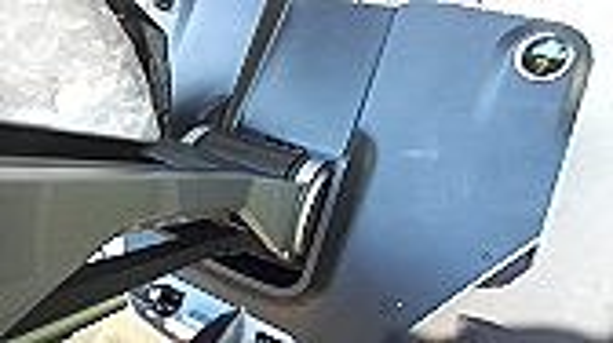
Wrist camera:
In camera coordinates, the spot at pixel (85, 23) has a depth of 271mm.
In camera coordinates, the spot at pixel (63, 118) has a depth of 281mm.
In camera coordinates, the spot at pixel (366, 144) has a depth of 408mm.
